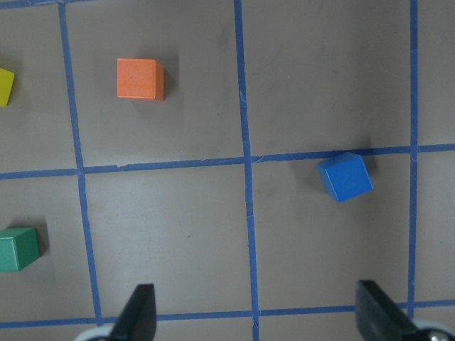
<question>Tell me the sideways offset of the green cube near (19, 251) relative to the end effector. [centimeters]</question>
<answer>30.4 cm left.</answer>
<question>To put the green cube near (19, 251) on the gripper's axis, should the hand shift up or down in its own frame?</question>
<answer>Down.</answer>
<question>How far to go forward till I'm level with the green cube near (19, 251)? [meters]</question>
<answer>0.289 m.</answer>
